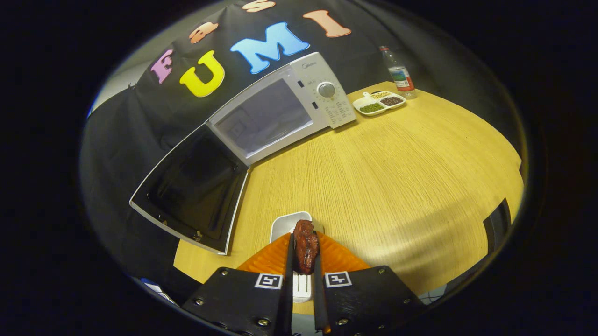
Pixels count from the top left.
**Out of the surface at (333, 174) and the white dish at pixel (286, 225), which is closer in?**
The white dish at pixel (286, 225)

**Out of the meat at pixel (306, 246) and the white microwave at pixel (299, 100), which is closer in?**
The meat

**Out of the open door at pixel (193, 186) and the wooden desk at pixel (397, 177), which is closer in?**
The wooden desk

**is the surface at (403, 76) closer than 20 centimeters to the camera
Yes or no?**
No

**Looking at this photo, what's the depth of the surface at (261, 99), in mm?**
About 340 millimeters

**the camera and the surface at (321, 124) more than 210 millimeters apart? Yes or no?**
Yes

